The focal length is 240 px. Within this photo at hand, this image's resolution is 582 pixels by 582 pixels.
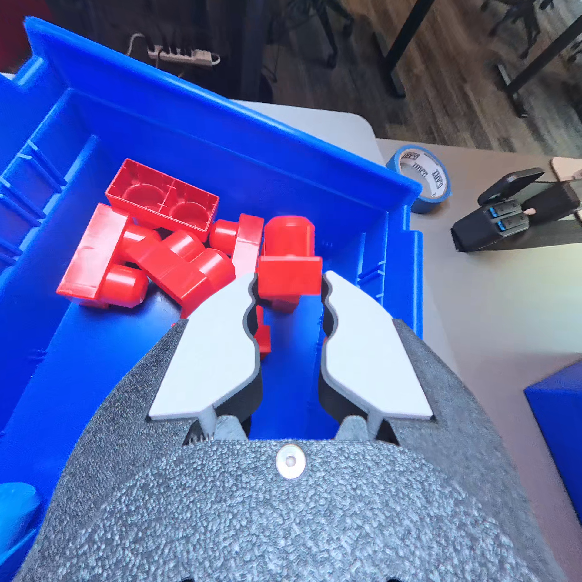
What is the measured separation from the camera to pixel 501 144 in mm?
1839

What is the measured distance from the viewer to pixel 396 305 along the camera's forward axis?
5.43 inches

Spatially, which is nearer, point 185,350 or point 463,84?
point 185,350

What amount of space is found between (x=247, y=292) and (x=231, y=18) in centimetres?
195.5

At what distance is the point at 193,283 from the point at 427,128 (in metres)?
2.075

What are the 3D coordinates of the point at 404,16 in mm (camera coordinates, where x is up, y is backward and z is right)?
(2172, -1934, 899)

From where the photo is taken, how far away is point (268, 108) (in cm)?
27.5

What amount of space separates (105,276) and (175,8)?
75.22 inches

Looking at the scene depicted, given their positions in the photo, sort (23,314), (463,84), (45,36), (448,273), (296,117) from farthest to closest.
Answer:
(463,84) → (448,273) → (296,117) → (23,314) → (45,36)

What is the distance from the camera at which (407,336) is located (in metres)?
0.086

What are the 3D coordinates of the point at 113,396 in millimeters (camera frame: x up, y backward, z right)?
(-29, -66, -48)

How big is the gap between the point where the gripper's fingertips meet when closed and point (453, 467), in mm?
109

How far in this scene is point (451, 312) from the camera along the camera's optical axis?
31.1 cm

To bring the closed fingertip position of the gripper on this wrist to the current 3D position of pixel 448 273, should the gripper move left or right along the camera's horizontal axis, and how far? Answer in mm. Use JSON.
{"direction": "right", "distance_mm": 213}

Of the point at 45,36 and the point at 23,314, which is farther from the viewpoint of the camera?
the point at 23,314

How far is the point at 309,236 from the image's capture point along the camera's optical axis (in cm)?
10.2

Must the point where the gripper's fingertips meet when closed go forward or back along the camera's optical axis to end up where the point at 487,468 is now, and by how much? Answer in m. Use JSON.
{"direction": "back", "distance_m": 0.092}

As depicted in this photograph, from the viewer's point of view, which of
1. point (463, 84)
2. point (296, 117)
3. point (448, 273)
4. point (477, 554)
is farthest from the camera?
point (463, 84)

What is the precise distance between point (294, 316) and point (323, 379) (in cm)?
14.0

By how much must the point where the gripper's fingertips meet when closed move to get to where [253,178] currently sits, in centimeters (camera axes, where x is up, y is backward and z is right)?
(6.9, -2.3, -2.5)

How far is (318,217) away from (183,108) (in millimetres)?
106

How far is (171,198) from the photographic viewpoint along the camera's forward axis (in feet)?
0.557

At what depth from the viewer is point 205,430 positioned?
0.210 feet

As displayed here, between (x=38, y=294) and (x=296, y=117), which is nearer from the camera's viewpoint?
(x=38, y=294)

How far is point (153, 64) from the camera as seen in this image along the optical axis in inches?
45.18

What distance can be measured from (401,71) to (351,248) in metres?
2.258

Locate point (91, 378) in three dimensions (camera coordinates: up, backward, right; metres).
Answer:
(-0.057, -0.160, -0.131)
